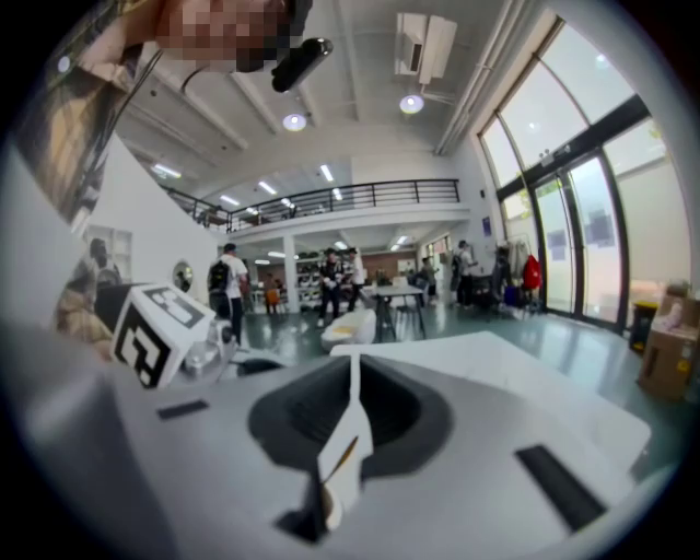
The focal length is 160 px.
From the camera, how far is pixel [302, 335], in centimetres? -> 298.5 centimetres.
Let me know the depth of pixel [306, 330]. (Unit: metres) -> 3.203 metres.
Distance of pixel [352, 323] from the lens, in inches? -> 94.0 inches.
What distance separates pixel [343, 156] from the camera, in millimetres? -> 4554 millimetres.
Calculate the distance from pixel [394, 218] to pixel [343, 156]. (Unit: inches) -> 104.4 inches.
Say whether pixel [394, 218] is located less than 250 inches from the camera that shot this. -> Yes.
